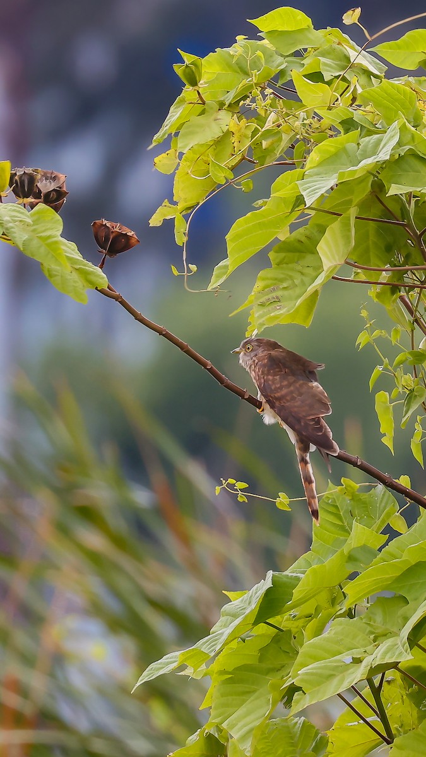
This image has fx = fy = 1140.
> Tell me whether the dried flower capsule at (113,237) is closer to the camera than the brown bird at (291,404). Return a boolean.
true
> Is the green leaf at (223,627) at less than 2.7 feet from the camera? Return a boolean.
false
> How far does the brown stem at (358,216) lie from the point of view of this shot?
5.3 feet
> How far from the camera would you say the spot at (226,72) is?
5.6 feet
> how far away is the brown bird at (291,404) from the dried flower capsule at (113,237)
1.8 feet
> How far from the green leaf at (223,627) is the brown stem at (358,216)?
2.0 feet
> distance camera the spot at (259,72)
5.6 feet
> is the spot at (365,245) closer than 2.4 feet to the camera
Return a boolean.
false
